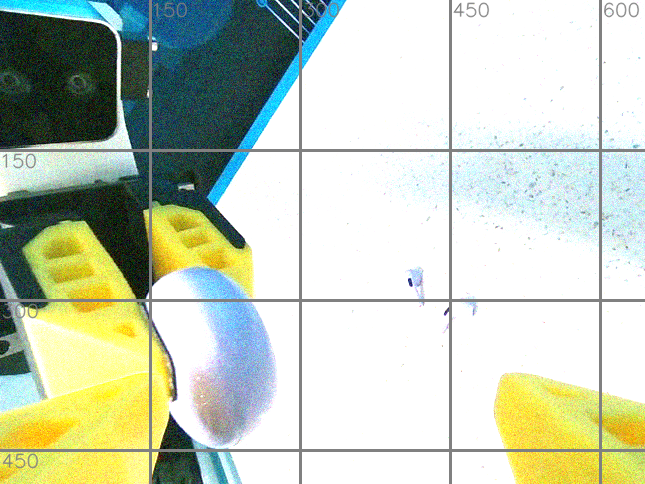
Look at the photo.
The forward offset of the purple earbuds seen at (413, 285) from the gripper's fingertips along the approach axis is 198 millimetres.
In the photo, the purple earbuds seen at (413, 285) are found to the right of the gripper.
